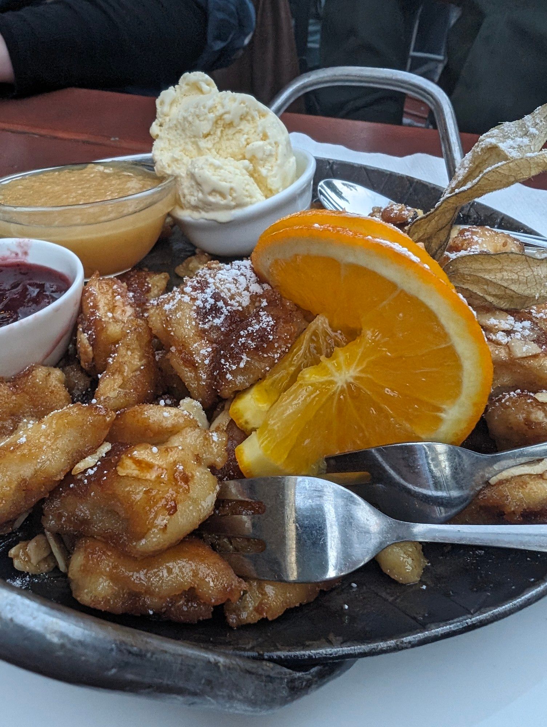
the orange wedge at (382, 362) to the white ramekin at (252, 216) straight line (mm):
114
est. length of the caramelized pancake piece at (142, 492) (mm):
54
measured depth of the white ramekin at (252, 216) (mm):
309
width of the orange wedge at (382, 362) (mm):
64
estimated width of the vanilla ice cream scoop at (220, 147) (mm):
58
